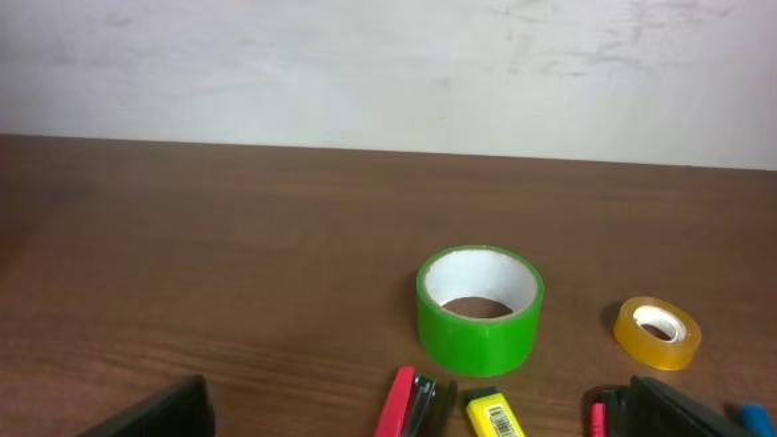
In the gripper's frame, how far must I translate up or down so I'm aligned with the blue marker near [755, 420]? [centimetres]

The gripper's vertical error to the blue marker near [755, 420], expressed in its own frame, is 13.1 cm down.

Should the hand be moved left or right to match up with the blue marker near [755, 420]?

The answer is right.

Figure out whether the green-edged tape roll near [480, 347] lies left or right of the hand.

It's right for the green-edged tape roll near [480, 347].

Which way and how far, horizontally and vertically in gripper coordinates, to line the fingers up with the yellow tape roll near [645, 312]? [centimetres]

In the gripper frame, pointing the fingers straight at the yellow tape roll near [645, 312] calls for a shift of 16.8 cm right and 11.4 cm down.

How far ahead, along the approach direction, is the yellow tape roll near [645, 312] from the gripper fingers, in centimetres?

Estimated 20.2 cm.

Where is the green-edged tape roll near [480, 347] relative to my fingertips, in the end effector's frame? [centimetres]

Move the gripper 3.7 cm right, 10.9 cm down and 15.4 cm forward.

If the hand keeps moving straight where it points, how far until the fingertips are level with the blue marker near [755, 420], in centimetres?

11.4 cm in the pointing direction.

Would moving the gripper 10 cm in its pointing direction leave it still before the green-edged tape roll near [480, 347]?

Yes.

